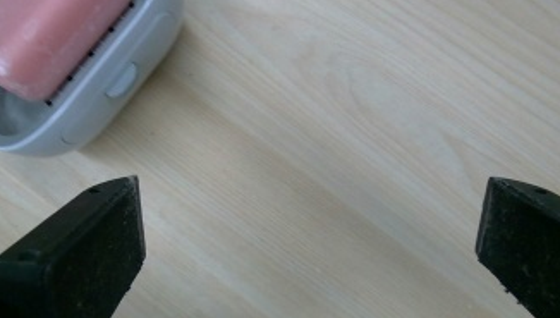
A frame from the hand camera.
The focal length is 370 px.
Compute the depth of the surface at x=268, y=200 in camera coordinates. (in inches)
8.7 inches
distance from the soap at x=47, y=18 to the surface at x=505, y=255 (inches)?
7.9 inches
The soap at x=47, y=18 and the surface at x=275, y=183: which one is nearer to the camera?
the soap at x=47, y=18
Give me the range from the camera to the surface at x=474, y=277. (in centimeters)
21.7 centimeters
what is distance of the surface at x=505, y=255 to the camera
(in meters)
0.087 meters
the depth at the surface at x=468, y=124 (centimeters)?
22.5 centimeters
